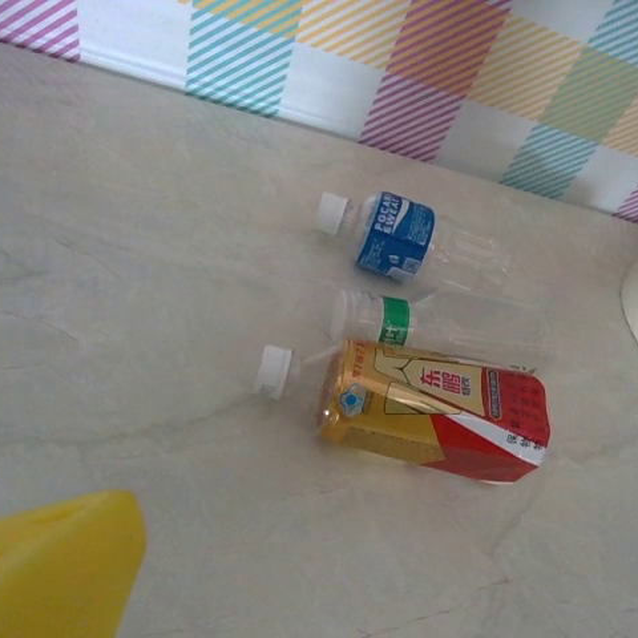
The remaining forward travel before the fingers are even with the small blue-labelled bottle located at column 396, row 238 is 31.6 cm.
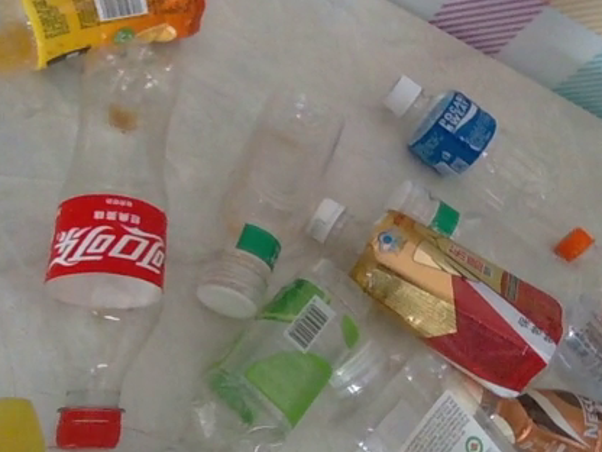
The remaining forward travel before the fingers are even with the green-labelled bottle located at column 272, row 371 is 17.2 cm.
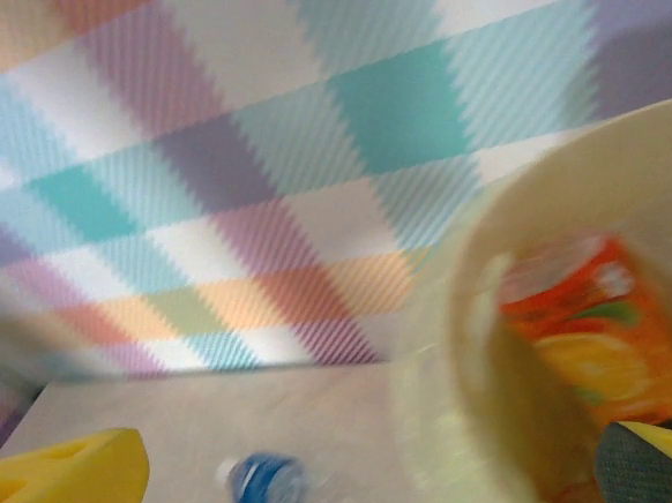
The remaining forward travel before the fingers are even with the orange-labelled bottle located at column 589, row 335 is 10.7 cm.
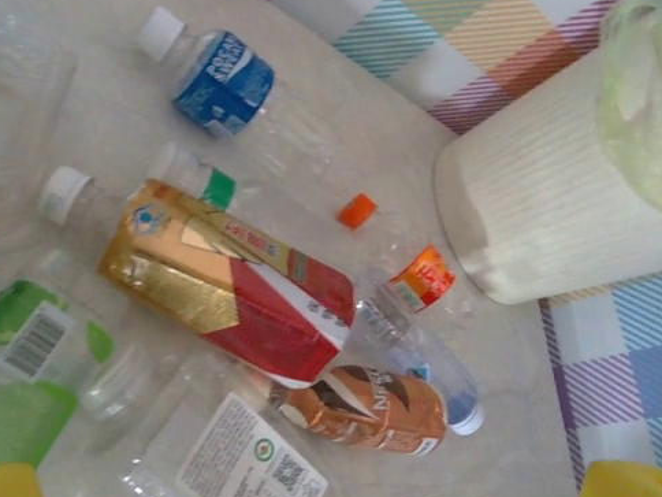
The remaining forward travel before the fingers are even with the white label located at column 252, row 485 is 14.2 cm.
